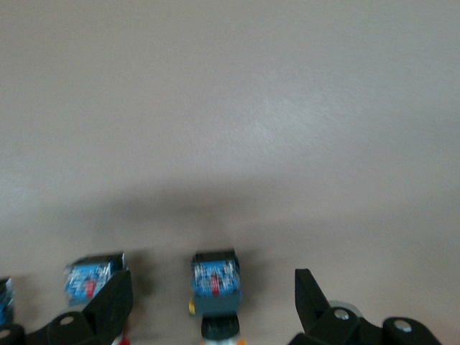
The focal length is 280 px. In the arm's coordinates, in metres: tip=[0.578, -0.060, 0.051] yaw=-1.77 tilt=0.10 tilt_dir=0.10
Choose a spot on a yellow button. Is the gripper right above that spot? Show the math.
Yellow button: at (192, 306)
Going straight down, the gripper lands at: (220, 244)
Error right in the picture ≈ -0.021 m
Error up in the picture ≈ -0.041 m
Picture right, in the arm's axes = (cos(yaw), sin(yaw)) = (cos(-1.77), sin(-1.77)) = (-0.198, -0.980)
Picture up, in the arm's axes = (-sin(yaw), cos(yaw)) = (0.980, -0.198)
Move = error right * picture right + error up * picture up = -0.021 * (-0.198, -0.980) + (-0.041) * (0.980, -0.198) = (-0.036, 0.029) m
New position = tip + move = (0.578, -0.060) + (-0.036, 0.029) = (0.542, -0.031) m
Length of the move = sqrt((-0.036)^2 + 0.029^2) = 0.046 m
Lined up (within 0.02 m)? 0.046 >= 0.02, so no
